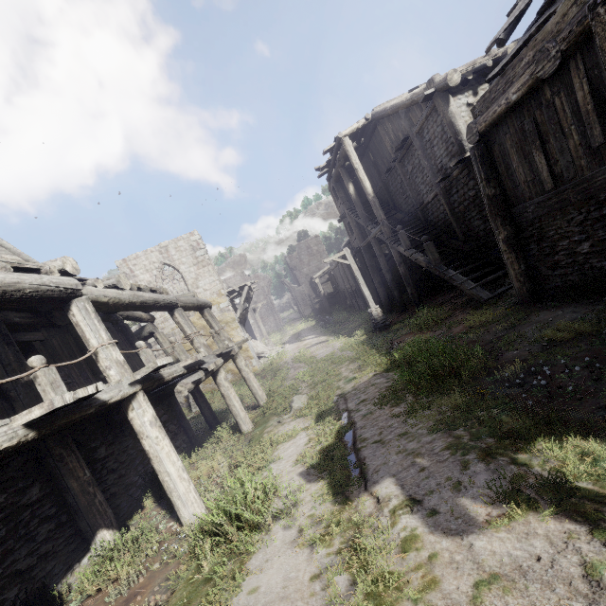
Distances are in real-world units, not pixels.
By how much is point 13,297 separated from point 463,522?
6459mm

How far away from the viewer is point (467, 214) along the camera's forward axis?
42.4 feet

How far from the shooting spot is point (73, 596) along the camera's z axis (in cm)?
491

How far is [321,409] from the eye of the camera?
778 cm

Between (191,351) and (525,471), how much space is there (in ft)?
69.0

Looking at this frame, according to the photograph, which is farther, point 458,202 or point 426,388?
point 458,202

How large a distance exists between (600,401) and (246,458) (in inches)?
246

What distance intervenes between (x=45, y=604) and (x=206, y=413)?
8005 mm

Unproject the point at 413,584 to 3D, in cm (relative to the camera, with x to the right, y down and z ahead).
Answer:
(86, 219, 236)

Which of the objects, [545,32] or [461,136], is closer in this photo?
[545,32]

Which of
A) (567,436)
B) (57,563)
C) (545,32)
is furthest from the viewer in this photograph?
(545,32)

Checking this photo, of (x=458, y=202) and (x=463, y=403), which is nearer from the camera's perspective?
(x=463, y=403)

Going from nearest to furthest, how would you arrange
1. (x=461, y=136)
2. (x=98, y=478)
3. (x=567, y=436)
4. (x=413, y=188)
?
(x=567, y=436)
(x=98, y=478)
(x=461, y=136)
(x=413, y=188)

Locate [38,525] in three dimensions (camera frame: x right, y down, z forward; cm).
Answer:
(-448, 376, 513)

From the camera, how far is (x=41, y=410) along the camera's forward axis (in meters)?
3.43

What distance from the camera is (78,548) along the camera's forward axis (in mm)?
5477

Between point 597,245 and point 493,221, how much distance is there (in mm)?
2493

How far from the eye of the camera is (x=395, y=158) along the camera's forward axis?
53.1 feet

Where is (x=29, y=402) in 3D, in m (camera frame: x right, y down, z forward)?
(-5.26, 1.92, 5.84)

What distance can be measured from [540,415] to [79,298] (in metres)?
7.66

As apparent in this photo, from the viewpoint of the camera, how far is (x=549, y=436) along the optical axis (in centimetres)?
331

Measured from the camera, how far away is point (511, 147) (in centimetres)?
728

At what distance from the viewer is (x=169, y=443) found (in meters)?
5.62
